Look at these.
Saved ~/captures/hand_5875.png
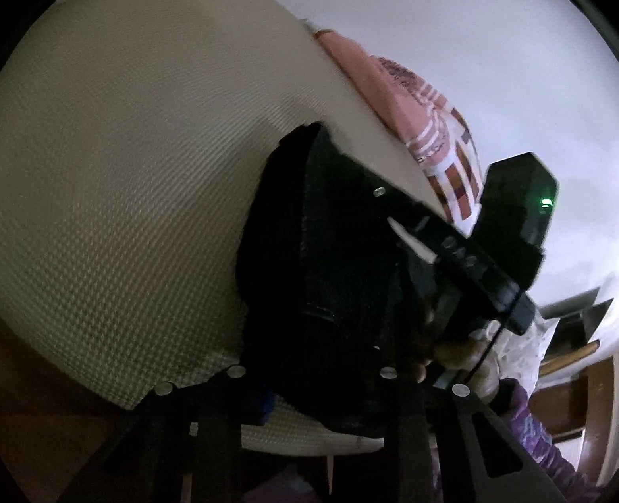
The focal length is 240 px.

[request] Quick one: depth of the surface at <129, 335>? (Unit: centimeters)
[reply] ~8.1 cm
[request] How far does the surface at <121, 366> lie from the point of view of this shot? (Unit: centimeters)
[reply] ~7.4 cm
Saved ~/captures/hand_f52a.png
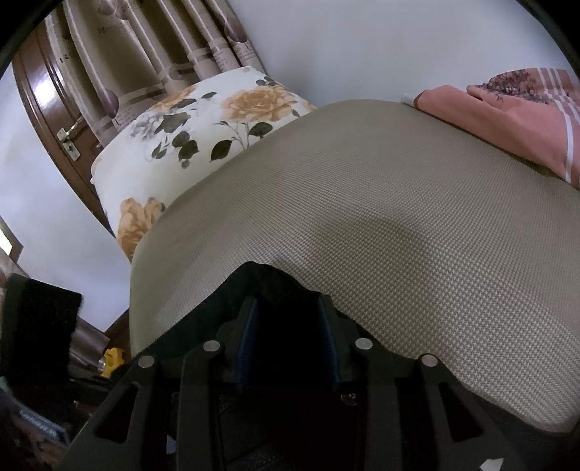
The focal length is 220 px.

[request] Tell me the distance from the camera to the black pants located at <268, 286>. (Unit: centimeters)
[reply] ~13.3 cm
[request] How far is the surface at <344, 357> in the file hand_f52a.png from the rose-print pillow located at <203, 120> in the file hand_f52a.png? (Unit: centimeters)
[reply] ~55.4 cm
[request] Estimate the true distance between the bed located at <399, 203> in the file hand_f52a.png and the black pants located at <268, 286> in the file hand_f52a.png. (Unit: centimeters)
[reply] ~13.8 cm
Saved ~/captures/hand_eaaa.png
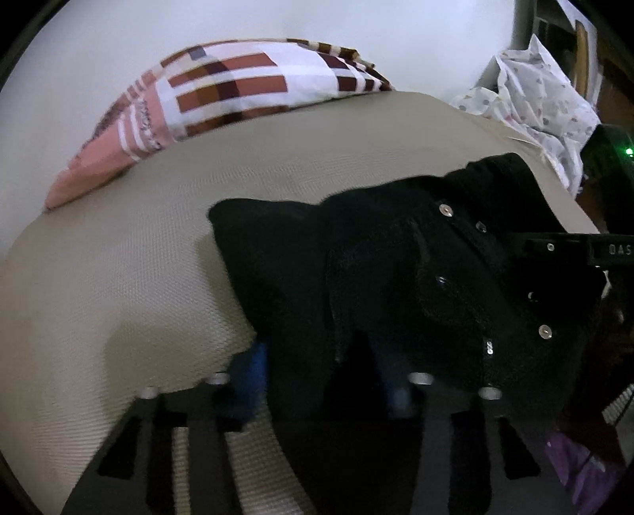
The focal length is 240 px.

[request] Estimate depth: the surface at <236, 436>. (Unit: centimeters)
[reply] ~10.8 cm
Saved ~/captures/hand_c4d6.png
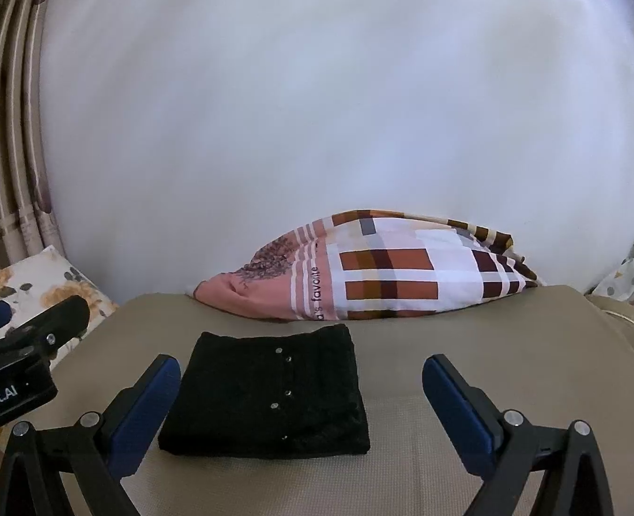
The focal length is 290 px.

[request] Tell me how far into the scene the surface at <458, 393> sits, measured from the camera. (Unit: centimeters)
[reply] ~8.2 cm
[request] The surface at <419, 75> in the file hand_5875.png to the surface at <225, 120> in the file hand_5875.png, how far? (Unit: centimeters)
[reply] ~57.6 cm
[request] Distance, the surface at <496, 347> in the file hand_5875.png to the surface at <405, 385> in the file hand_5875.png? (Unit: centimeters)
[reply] ~136.0 cm
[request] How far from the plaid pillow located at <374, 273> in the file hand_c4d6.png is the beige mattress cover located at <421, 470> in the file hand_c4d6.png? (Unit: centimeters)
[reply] ~34.1 cm
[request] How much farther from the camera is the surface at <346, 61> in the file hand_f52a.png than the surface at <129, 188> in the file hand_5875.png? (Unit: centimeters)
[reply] 35.2 cm
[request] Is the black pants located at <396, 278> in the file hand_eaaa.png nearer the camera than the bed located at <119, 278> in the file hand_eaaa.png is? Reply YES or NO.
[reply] YES
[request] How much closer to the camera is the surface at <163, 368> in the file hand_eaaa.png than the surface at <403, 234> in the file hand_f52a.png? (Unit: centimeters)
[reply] 3.3 cm
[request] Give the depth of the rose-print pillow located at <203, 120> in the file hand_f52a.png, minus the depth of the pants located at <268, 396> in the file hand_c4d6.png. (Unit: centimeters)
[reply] 11.0 cm
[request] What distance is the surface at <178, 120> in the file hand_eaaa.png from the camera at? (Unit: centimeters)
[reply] ~26.0 cm
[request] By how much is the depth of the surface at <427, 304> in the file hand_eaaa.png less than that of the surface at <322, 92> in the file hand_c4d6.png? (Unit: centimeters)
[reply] 46.2 cm
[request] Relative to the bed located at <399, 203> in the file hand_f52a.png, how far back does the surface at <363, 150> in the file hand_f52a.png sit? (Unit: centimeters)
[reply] ~8.1 cm
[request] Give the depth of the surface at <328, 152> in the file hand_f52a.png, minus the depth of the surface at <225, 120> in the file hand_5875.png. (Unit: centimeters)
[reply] 14.1 cm
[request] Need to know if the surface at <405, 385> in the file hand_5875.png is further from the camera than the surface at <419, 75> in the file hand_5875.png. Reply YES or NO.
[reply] NO
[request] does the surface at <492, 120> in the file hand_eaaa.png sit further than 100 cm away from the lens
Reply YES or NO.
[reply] NO
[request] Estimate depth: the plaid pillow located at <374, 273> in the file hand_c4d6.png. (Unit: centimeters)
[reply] ~51.5 cm
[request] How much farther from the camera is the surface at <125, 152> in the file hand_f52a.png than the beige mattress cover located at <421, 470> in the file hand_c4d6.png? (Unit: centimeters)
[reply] 18.7 cm
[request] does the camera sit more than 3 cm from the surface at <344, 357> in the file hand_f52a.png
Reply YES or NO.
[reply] YES
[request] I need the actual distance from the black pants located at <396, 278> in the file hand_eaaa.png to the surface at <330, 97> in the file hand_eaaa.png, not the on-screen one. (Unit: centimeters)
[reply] ~40.7 cm
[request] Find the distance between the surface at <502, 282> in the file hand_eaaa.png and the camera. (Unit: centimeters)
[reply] ~12.0 cm
